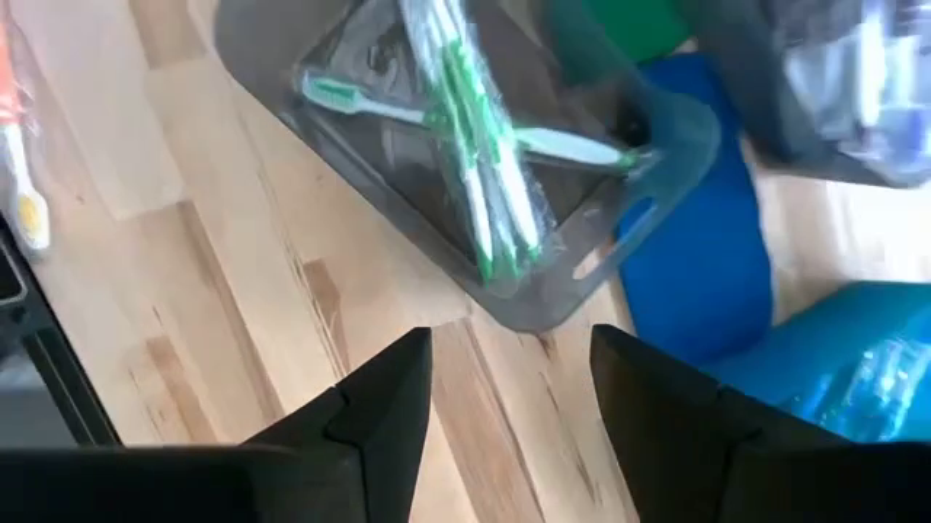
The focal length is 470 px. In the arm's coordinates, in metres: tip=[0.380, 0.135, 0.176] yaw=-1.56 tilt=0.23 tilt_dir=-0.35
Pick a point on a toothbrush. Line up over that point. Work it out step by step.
Toothbrush: at (31, 205)
Going straight down, the gripper lands at: (468, 251)
Gap right in the picture ≈ -0.237 m
Gap up in the picture ≈ 0.028 m
Picture right, in the arm's axes = (cos(yaw), sin(yaw)) = (cos(-1.56), sin(-1.56)) = (0.011, -1.000)
Picture up, in the arm's axes = (-sin(yaw), cos(yaw)) = (1.000, 0.011)
Move = gap right · picture right + gap up · picture up = -0.237 · (0.011, -1.000) + 0.028 · (1.000, 0.011) = (0.025, 0.237) m
Target = tip + move = (0.380, 0.135) + (0.025, 0.237) = (0.405, 0.372) m
Length of the move = √(0.025² + 0.237²) = 0.238 m
Lined up to begin with (within 0.02 m)? 0.238 ≥ 0.02, so no
